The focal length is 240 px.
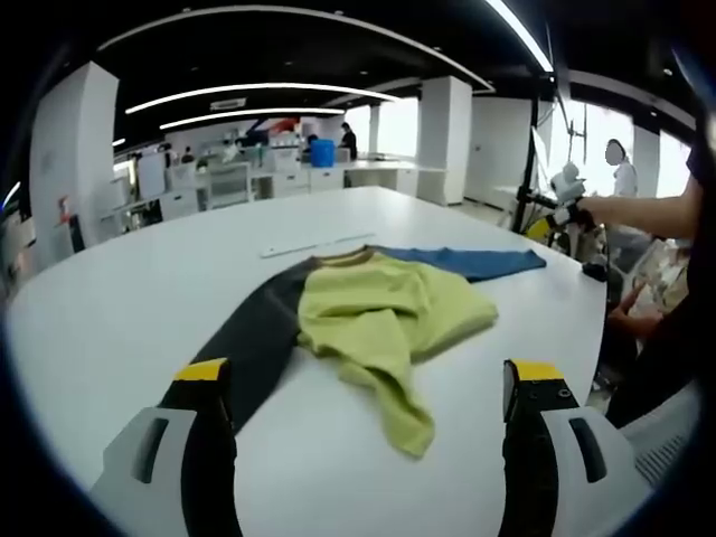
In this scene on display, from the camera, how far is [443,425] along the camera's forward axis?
17.3 centimetres

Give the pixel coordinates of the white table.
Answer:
(123, 323)

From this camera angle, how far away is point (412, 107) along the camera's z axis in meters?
4.385

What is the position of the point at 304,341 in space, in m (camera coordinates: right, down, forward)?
(-0.074, 0.092, 0.263)

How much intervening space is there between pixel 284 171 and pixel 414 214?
1844mm

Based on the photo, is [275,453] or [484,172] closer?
[275,453]

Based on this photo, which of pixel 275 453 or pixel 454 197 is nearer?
pixel 275 453

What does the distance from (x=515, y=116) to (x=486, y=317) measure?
16.017 feet

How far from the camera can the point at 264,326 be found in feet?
0.907

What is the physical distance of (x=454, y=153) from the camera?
3729mm

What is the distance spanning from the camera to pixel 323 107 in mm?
5421

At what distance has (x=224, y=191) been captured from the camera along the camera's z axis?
184.3cm

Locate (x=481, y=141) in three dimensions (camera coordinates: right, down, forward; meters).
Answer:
(2.322, -2.485, 3.971)

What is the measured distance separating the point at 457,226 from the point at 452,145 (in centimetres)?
371.7

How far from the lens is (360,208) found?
32.72 inches

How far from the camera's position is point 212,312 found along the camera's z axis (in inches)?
11.84

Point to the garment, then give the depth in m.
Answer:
(375, 323), 0.275 m

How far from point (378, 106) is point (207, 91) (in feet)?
13.461

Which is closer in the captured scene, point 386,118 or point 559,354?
point 559,354
